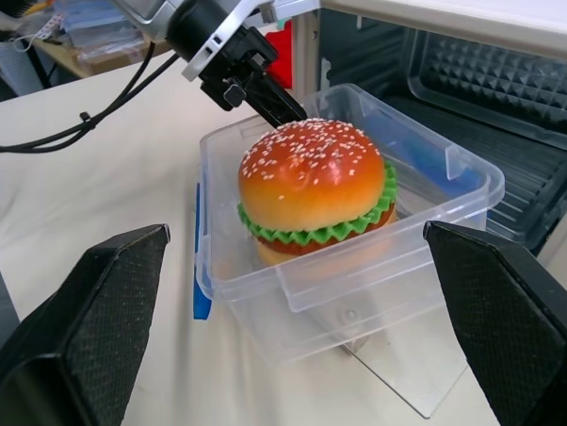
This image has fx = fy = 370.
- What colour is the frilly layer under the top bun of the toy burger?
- The frilly layer is green.
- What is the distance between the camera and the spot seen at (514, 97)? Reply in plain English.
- Around 15.6 inches.
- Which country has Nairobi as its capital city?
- Kenya
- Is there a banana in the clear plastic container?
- No, there is no banana in the container.
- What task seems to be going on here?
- Moving a toy burger with robot grippers
